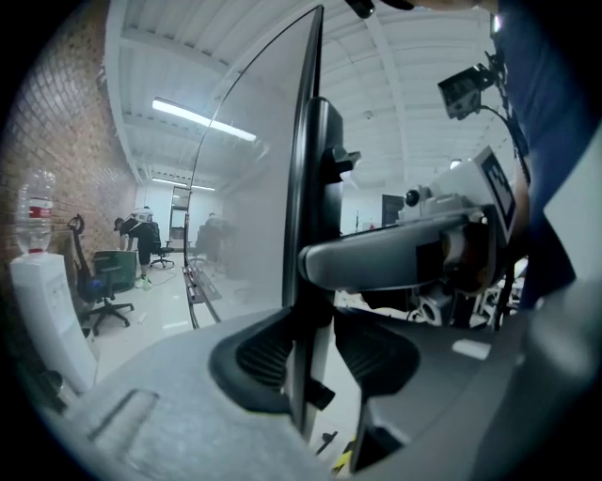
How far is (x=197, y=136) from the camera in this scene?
1828mm

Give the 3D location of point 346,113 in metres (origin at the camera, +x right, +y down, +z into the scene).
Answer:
(0.564, -1.725, 1.509)

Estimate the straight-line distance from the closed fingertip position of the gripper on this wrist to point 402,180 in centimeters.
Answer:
435.2

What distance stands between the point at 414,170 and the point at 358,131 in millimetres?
1810

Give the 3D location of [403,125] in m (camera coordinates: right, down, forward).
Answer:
(1.417, -1.656, 1.469)

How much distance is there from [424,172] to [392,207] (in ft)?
7.28

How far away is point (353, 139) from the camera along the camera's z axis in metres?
2.06

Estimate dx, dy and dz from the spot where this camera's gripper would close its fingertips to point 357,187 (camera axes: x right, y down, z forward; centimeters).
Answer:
(156.1, -160.3, 382.9)

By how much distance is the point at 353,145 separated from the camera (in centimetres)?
221.6

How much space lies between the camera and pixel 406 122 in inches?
54.67

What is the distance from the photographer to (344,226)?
4056 millimetres

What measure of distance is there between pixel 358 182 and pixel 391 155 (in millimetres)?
1608

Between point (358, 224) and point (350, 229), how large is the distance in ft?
0.90

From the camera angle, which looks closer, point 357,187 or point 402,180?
point 402,180

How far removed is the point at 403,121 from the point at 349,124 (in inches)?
31.45

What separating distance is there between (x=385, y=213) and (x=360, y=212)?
7.591 feet

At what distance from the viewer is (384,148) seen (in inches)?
84.36

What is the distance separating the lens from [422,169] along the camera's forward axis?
2.44m

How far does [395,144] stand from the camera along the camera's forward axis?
193.4 cm

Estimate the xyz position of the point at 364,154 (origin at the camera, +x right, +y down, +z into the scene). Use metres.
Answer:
(1.175, -1.687, 2.446)

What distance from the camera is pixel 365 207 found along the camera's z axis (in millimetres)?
3791
